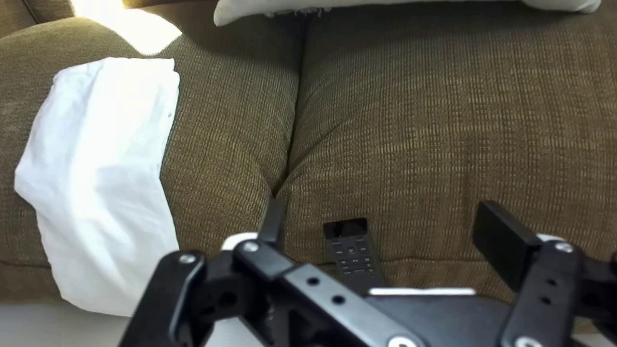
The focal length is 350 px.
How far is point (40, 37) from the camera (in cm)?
54.5
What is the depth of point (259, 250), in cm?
11.3
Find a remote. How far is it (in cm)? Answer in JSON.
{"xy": [355, 250], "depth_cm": 35.8}
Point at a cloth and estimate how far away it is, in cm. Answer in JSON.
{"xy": [111, 182], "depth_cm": 39.3}
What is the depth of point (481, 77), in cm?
40.2
